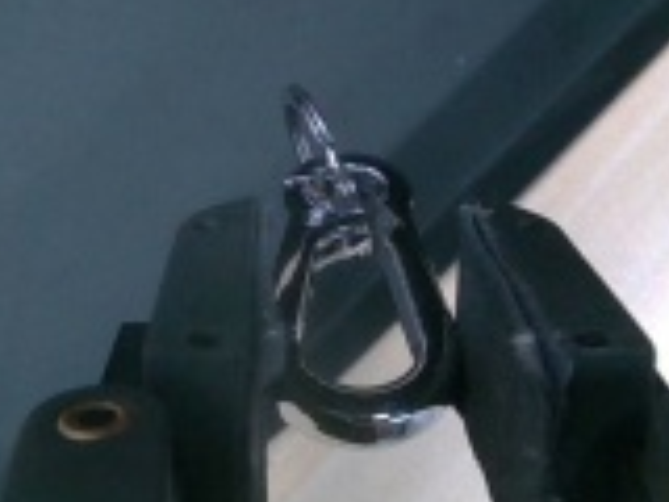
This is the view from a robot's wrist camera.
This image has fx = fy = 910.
Of the two, the point at 114,462 and the point at 10,177, which one is farther back? Answer in JSON.

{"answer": "point at 10,177"}

Of the two, the point at 202,382 and the point at 286,35, which one is farther back? Answer in JSON.

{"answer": "point at 286,35"}

Of the two, the point at 282,52 and the point at 223,432, which one is farther back? Answer in JSON.

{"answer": "point at 282,52"}

Where along the depth axis is the point at 27,483, counting from the camera? Answer in millimetres. Answer in JSON.

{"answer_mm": 64}

What's the 3D distance the point at 10,177 to the point at 223,432? Answer in millimetres. Answer in JSON.

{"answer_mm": 109}

Work out how far the point at 114,462 is from the point at 27,483. Answer in millimetres. Answer in JSON.

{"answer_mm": 6}

How far does the point at 202,382 sit from the point at 282,52? Answer in millimetres. Answer in JSON.

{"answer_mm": 111}

